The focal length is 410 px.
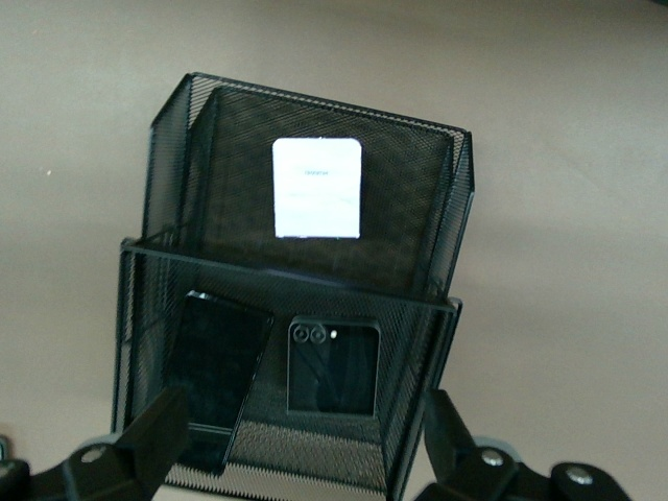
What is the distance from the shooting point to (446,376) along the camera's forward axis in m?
0.471

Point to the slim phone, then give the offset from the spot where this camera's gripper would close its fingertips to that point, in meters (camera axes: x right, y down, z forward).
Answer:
(217, 380), offset (-0.085, 0.044, 0.160)

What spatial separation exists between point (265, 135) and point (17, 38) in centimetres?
25.6

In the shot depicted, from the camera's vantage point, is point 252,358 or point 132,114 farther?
point 132,114

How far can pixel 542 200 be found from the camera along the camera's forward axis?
0.422 m

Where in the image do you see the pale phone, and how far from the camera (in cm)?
[316,187], 33.7 cm

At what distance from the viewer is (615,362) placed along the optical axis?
463 millimetres

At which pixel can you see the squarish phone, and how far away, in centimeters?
(333, 366), 31.5 centimeters

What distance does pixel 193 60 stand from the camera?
394 mm

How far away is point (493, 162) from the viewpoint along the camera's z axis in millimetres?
413

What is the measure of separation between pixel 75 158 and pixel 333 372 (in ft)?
1.138

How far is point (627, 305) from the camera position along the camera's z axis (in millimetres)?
447

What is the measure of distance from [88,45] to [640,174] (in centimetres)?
57.1

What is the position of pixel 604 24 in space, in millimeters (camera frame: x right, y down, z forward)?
(255, -217, 381)

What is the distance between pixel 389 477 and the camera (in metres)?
0.363

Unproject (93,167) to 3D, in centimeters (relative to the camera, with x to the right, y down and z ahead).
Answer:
(-25.5, -8.9, 42.0)

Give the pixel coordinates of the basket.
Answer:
(292, 272)

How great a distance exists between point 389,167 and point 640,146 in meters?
0.256

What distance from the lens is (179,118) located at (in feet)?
1.066

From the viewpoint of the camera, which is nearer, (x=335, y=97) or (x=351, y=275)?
(x=335, y=97)

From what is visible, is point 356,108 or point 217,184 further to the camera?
point 217,184
